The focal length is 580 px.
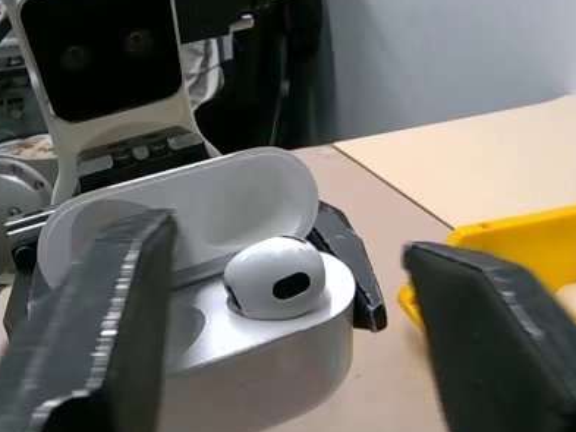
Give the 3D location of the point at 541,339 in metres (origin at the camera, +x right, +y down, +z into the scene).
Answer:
(0.029, 0.014, 0.069)

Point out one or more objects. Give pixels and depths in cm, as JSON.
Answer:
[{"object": "earbuds", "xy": [280, 280], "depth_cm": 10.7}]

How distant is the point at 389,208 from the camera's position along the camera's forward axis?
585 mm

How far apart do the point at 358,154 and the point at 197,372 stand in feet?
2.06

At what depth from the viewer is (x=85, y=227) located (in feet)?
0.44

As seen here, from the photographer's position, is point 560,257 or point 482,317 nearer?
point 482,317

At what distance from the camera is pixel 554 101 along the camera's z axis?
0.85 m

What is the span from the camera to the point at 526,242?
15.56 inches

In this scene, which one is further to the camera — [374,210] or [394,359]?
[374,210]

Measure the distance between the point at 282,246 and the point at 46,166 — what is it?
164 millimetres

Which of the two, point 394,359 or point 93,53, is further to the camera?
point 394,359

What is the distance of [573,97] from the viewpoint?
0.86 meters

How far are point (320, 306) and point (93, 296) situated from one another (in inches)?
2.06

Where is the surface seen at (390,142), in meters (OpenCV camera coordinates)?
(0.129, -0.093, 0.743)

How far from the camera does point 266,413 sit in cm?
11.1

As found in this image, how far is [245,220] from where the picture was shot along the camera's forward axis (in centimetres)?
14.6

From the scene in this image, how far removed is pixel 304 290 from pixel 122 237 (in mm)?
39

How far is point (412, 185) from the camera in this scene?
635 mm
